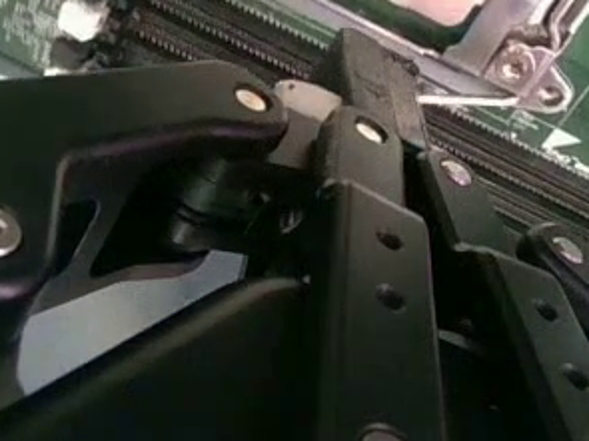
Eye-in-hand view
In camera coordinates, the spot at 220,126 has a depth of 11 cm.
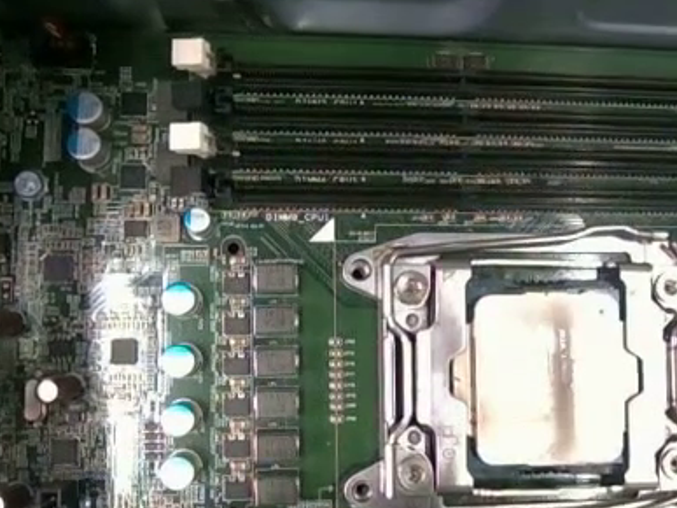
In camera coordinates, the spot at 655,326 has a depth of 18 cm.
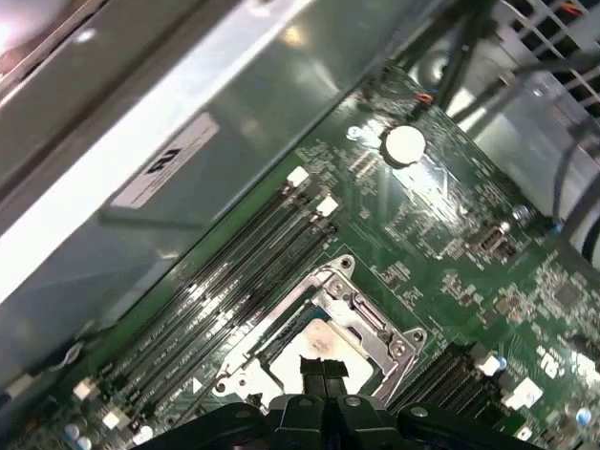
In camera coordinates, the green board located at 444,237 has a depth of 21 cm.
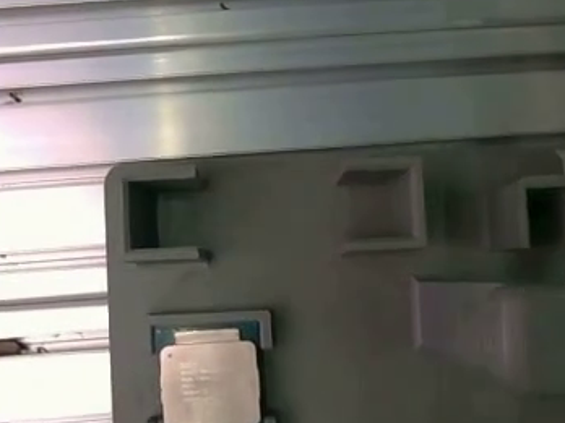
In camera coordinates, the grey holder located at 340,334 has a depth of 30 cm.
